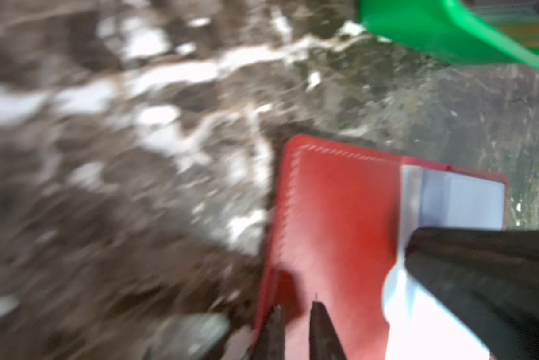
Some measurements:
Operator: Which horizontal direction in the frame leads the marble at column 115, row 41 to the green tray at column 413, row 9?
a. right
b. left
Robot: a
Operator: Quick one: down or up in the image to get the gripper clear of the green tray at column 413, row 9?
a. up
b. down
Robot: b
